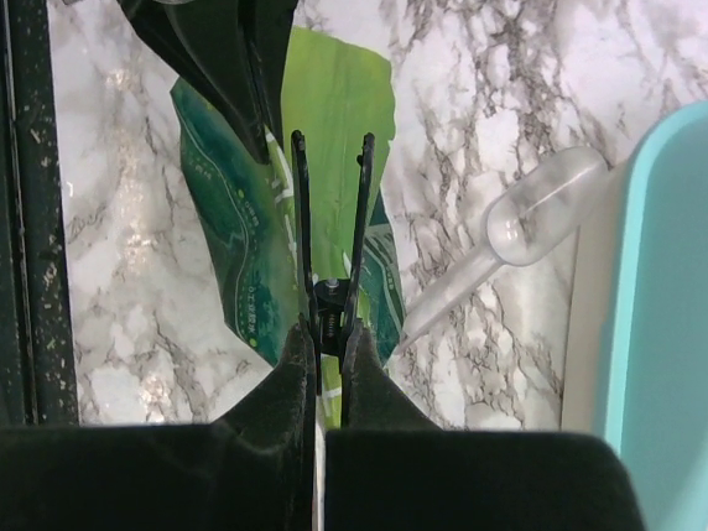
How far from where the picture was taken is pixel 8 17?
372mm

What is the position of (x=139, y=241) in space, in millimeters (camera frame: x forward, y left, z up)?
(375, 166, 18)

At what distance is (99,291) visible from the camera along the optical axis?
0.37 m

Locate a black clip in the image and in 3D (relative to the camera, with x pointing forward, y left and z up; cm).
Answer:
[331,307], at (14.1, 0.7, -1.2)

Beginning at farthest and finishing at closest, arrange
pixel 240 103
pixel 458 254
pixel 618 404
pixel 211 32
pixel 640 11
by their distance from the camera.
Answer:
pixel 640 11 → pixel 458 254 → pixel 618 404 → pixel 240 103 → pixel 211 32

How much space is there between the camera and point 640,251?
0.33m

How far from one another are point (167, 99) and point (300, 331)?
0.32 meters

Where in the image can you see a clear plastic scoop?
[539,215]

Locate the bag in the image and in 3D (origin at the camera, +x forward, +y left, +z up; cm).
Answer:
(235,234), at (28.7, 7.0, 1.8)

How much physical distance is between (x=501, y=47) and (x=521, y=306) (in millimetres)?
231

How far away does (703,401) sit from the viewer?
0.28m

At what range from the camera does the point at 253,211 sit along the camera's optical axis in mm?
263

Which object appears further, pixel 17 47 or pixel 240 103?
pixel 17 47

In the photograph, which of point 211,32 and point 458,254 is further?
point 458,254

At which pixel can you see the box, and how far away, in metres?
(665, 310), 0.311 metres

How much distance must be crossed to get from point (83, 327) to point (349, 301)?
0.996 ft

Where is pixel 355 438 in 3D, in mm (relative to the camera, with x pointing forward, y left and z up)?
(34, 0, -12)

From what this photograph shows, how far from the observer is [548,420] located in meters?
0.42

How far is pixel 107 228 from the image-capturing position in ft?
1.22

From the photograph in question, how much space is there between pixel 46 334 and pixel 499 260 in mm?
351

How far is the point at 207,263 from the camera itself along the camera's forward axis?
15.07 inches
